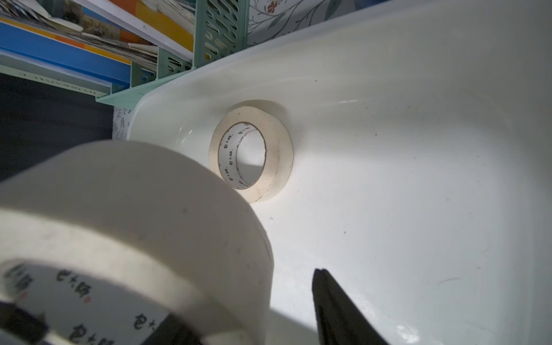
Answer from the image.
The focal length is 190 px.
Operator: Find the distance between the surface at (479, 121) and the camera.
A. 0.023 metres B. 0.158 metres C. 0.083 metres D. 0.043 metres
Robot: B
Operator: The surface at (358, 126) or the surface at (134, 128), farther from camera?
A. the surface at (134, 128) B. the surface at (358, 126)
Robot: A
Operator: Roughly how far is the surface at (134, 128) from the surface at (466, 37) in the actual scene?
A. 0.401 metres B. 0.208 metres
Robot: A
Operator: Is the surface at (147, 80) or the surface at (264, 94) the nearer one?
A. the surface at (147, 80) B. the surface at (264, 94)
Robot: B
